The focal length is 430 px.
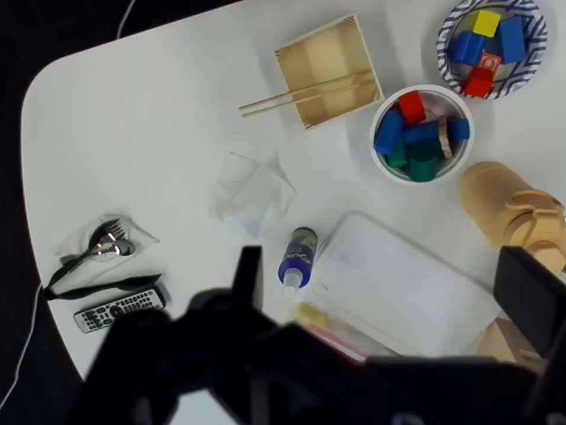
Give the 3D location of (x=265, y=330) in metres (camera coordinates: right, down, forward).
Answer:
(-0.004, 0.027, 0.099)

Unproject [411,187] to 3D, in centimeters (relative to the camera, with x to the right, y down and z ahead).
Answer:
(21.9, -4.3, 72.7)

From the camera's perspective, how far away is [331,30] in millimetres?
666

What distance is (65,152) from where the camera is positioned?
2.677 ft

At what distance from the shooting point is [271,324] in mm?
107

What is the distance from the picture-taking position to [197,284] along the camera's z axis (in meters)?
0.86

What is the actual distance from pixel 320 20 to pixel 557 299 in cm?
63.3

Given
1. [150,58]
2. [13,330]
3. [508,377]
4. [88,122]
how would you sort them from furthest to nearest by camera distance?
[13,330]
[88,122]
[150,58]
[508,377]

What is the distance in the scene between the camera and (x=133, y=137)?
783 mm

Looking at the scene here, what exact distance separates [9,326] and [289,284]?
6.478ft

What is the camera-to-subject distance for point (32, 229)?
884mm

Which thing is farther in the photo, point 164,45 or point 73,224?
point 73,224

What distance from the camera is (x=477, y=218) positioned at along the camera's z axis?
612 mm

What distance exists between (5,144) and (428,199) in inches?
67.28

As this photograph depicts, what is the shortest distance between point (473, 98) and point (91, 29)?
1398 mm

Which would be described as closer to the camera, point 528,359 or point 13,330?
point 528,359

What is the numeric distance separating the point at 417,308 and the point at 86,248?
650 millimetres

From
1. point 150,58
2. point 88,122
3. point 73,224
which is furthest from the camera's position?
point 73,224

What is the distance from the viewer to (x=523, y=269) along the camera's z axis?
137mm

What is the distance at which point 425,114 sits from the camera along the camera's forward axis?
2.103 feet

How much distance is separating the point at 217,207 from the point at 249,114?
18.9 cm

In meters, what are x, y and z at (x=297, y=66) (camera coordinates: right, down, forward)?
(0.024, -0.233, 0.692)

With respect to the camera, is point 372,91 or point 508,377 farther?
point 372,91
